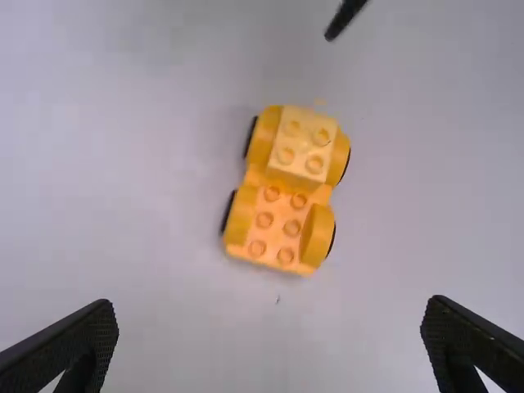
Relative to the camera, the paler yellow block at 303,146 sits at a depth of 0.164m.
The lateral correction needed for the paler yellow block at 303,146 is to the right.
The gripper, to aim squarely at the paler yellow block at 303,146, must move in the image up.
